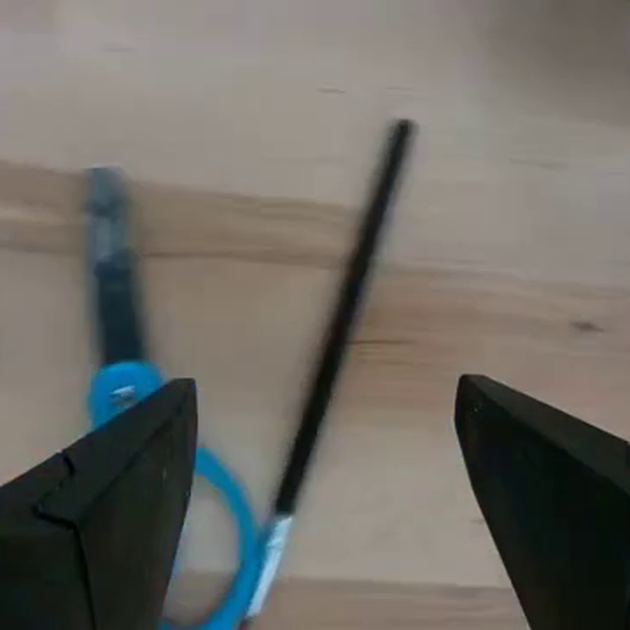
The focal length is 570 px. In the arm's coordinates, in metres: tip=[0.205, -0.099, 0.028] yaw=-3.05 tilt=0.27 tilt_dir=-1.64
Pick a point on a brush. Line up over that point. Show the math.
Brush: pixel (340, 333)
Where the gripper would land: (319, 364)
Error right in the picture ≈ 0.005 m
Error up in the picture ≈ 0.009 m
Picture right, in the arm's axes = (cos(yaw), sin(yaw)) = (cos(-3.05), sin(-3.05)) = (-0.996, -0.091)
Picture up, in the arm's axes = (-sin(yaw), cos(yaw)) = (0.091, -0.996)
Move = error right · picture right + error up · picture up = 0.005 · (-0.996, -0.091) + 0.009 · (0.091, -0.996) = (-0.004, -0.009) m
Goal = tip + move = (0.205, -0.099) + (-0.004, -0.009) = (0.201, -0.108) m
Length of the move = √((-0.004)² + (-0.009)²) = 0.010 m
Lined up before moving (within 0.02 m)? 0.010 < 0.02, so yes
